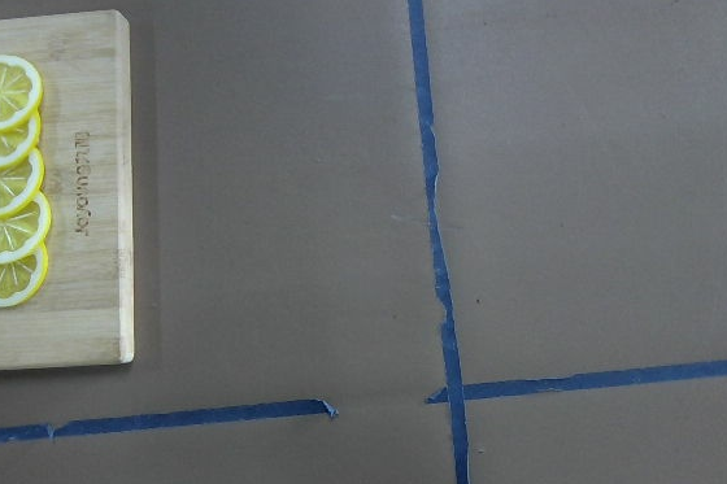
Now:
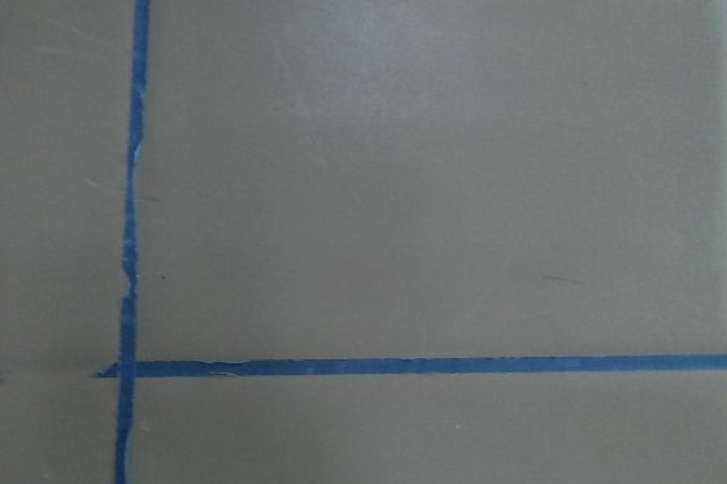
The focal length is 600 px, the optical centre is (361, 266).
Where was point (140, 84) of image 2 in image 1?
[428, 119]
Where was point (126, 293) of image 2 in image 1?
[444, 320]
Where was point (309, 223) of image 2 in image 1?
[612, 233]
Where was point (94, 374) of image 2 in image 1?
[424, 400]
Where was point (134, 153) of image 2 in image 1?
[433, 185]
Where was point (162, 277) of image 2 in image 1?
[476, 300]
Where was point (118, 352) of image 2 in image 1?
[445, 377]
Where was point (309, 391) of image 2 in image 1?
[638, 399]
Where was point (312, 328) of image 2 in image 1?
[631, 336]
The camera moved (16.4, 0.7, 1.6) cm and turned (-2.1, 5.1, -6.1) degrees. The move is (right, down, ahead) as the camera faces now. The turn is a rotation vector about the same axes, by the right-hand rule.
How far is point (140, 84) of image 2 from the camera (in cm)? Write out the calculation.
In image 1: (428, 119)
Lens distortion: small
Corrected for the turn = (428, 119) rotated by (2.1, -5.1, 6.1) degrees = (391, 102)
Parallax in x = 391 − 140 = 251 px
Pixels from centre = 391 − 361 = 30 px
Depth = (focal length × move right − pixels from centre × move ahead) / parallax = (600 × 16.4 − 30 × 1.6) / 251 = (9840 − 48) / 251 = 9792 / 251 = 39.0 cm
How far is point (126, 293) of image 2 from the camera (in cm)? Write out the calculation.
In image 1: (444, 320)
Lens distortion: small
Corrected for the turn = (444, 320) rotated by (2.1, -5.1, 6.1) degrees = (385, 303)
Parallax in x = 385 − 126 = 259 px
Pixels from centre = 385 − 361 = 24 px
Depth = (focal length × move right − pixels from centre × move ahead) / parallax = (600 × 16.4 − 24 × 1.6) / 259 = (9840 − 38.4) / 259 = 9801.6 / 259 = 37.8 cm
